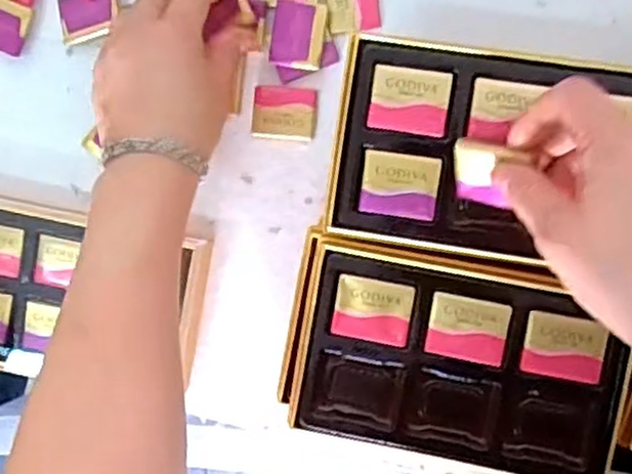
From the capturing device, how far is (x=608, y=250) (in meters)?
0.292

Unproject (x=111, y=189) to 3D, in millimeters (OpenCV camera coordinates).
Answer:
(-102, -24, 377)

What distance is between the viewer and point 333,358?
40.4 centimetres

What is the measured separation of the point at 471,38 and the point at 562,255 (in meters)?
0.209

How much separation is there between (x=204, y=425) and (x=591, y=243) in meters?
0.312

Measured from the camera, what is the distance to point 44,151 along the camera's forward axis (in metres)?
0.512

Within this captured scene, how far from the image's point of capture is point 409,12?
0.469 metres

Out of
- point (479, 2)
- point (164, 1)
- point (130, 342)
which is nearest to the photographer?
point (130, 342)

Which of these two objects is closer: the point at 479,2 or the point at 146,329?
the point at 146,329

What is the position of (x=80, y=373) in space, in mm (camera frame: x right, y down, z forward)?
(-99, 57, 317)

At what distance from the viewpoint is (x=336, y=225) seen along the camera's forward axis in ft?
1.272

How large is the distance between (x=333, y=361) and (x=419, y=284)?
0.064m

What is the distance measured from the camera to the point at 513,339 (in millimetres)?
383

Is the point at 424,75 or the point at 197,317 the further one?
the point at 197,317

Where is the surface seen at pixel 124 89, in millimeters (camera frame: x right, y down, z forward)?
(-99, -76, 390)

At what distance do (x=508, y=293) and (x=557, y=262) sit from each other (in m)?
0.077

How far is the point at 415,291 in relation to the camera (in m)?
0.386

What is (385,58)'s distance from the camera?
1.233 feet

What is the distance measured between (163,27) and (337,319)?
0.177 m

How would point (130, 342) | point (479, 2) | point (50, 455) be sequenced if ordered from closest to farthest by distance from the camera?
1. point (50, 455)
2. point (130, 342)
3. point (479, 2)

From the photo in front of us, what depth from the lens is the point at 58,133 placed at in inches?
19.92

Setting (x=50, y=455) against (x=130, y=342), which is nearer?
(x=50, y=455)

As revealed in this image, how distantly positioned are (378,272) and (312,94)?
0.142 metres
